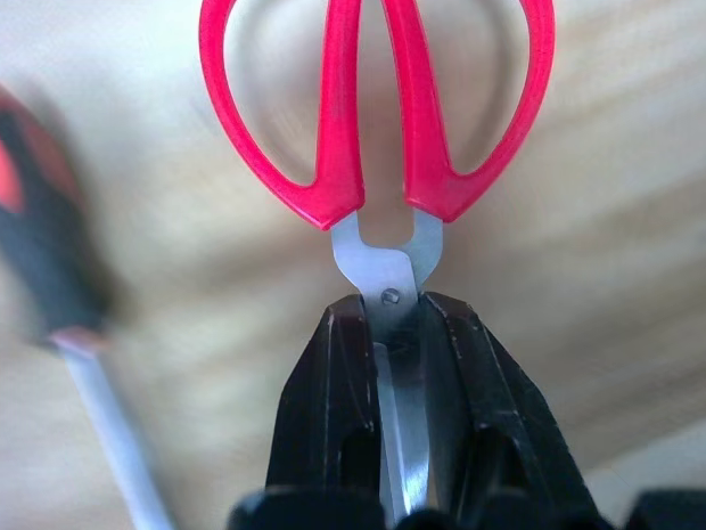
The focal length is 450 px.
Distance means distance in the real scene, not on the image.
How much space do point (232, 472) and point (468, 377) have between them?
0.077m

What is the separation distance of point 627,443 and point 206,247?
0.400 feet

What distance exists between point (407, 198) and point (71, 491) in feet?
0.379

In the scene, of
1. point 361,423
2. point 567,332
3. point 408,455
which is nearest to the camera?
point 361,423

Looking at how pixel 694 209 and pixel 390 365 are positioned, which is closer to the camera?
pixel 390 365

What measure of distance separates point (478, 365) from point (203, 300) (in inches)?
3.26

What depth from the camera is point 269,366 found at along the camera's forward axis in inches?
4.75

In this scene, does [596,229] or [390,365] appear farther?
[596,229]

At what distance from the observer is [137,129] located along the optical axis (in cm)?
13.6

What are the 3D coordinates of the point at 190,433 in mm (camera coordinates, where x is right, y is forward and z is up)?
(-43, 118, -45)

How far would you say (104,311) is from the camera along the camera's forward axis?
122 millimetres

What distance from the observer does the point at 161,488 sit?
0.380ft

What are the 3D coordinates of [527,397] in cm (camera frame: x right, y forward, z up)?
(2.7, 6.9, -2.1)

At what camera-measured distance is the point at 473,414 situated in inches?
2.54

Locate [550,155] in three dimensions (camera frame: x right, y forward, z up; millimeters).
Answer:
(56, 125, 31)

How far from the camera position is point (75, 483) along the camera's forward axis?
0.384 ft

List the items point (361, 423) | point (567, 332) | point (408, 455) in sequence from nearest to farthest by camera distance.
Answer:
point (361, 423) < point (408, 455) < point (567, 332)

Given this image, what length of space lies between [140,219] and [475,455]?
112mm

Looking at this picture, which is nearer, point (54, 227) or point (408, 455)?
point (408, 455)

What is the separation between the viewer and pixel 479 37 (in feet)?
0.434

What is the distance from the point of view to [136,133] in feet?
0.446

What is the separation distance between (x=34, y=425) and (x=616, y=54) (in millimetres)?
197

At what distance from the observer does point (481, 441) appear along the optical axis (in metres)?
0.064
